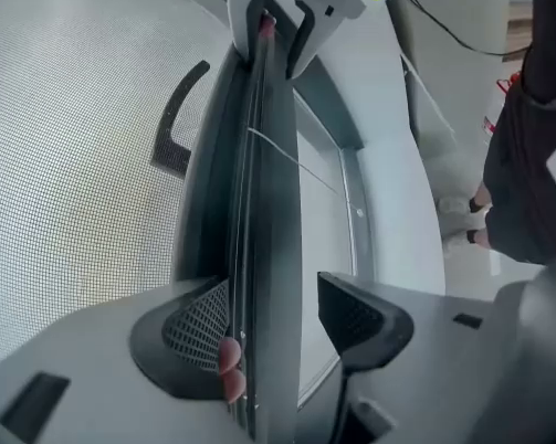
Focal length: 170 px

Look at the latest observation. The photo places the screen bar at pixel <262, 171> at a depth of 11.7 centimetres.
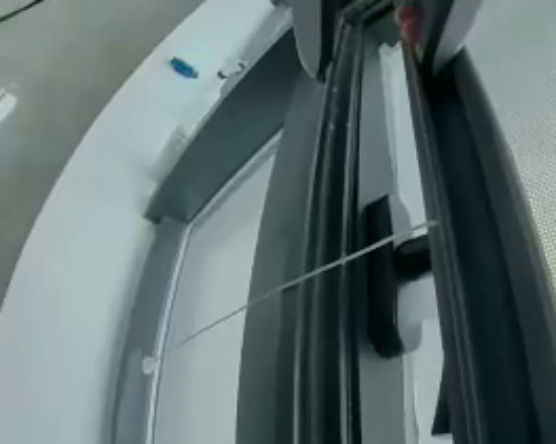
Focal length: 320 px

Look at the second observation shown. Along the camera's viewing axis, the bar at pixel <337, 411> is 14.7 centimetres out.
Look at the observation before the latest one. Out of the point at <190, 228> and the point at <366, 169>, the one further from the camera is the point at <366, 169>.
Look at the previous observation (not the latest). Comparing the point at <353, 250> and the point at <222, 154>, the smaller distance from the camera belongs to the point at <222, 154>.
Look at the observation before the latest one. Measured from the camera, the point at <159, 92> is 13.1 centimetres away.
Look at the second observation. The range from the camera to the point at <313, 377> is 16.1 centimetres.
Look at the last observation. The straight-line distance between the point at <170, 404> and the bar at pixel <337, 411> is 60.6 centimetres.
